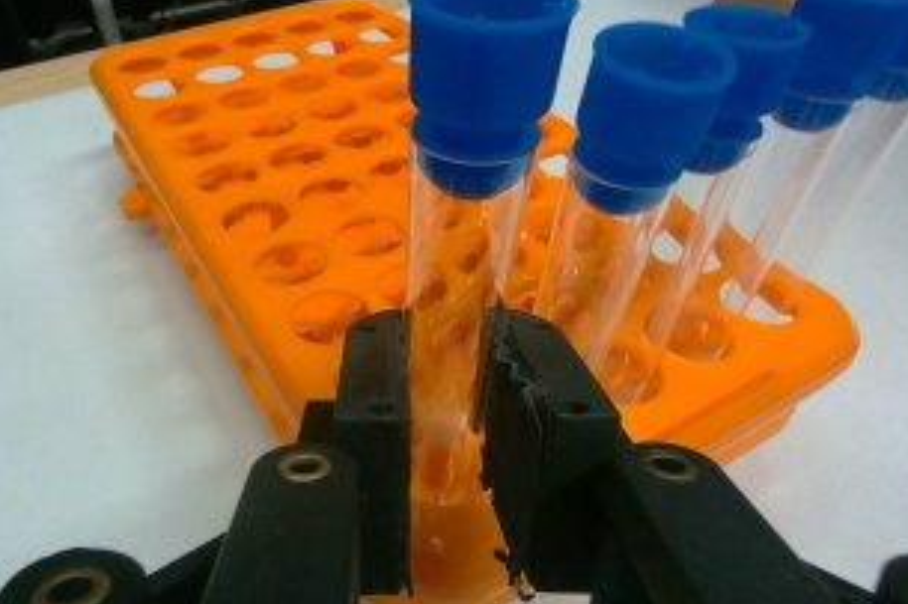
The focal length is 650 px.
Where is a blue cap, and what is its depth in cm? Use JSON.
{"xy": [489, 31], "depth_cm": 5.7}
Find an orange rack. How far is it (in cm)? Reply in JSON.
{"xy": [263, 108], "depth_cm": 21.9}
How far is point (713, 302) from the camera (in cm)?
14.4
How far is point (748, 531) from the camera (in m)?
0.061
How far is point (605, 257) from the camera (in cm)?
9.3
